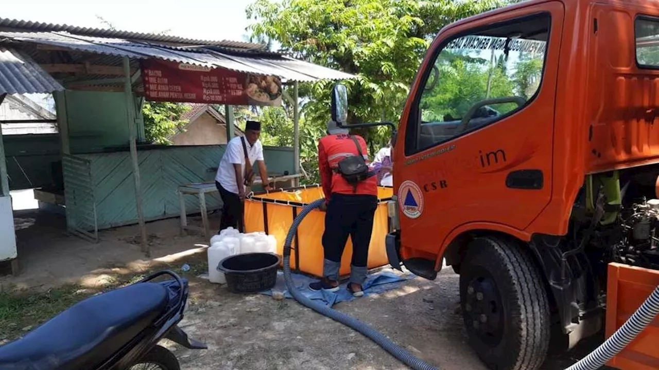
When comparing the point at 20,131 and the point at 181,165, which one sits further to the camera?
the point at 20,131

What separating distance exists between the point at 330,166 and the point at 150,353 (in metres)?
2.31

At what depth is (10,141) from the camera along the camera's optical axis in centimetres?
862

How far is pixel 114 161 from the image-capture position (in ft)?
25.6

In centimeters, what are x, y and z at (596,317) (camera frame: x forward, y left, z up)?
(291, -161, -80)

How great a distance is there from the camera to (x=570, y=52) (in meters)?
2.53

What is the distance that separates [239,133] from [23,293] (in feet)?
21.9

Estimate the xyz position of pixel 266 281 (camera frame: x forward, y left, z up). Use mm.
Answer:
(4738, 620, -948)

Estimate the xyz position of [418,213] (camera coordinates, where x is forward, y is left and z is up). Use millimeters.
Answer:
(3555, -654, -211)

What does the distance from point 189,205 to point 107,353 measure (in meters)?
6.73

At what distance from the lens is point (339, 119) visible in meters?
3.83

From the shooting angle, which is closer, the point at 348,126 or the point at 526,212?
the point at 526,212

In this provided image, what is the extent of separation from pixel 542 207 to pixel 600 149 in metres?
0.43

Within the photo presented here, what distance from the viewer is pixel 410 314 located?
166 inches

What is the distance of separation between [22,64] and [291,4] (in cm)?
616

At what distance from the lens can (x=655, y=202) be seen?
287 cm

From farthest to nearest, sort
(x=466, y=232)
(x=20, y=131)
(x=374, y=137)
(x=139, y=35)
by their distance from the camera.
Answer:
(x=20, y=131) > (x=374, y=137) > (x=139, y=35) > (x=466, y=232)

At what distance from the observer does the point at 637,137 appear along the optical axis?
2.79 metres

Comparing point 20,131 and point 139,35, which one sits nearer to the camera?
point 139,35

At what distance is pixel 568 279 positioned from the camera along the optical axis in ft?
9.18

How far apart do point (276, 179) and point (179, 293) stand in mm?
5460

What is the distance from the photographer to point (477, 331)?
322 centimetres

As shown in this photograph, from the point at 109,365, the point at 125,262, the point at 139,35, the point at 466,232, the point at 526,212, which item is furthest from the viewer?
the point at 139,35
